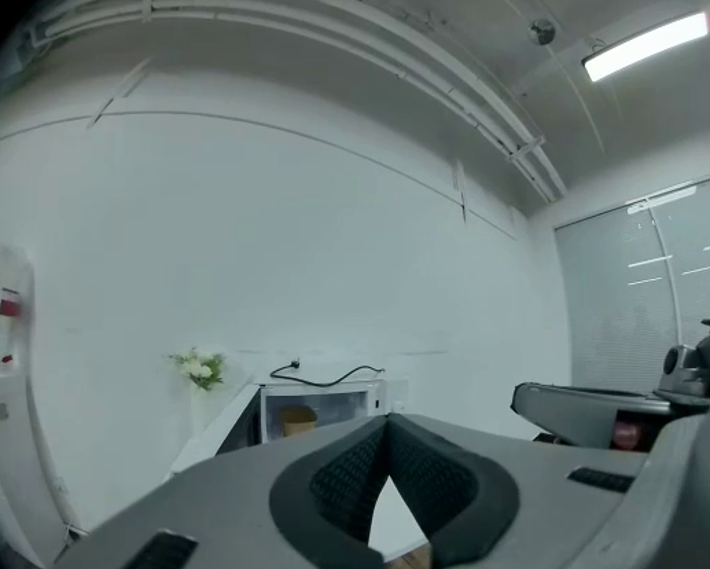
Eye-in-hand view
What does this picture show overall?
A wide-angle view from a robot gripper shows a white room with an open microwave holding a brown container, a bunch of flowers, and pipes along the ceiling.
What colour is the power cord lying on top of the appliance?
The cord is black.
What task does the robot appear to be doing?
Putting in or removing a microwave's contents
Is the spot at <462, 215> in excess of 3m from the lens? (yes/no)
no
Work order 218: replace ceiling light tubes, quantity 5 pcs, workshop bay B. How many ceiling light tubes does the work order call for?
5 pcs
Can you tell me which is farther away, the container at pixel <295, 422> or the open microwave at pixel <322, 408>?
The open microwave, it's more distant.
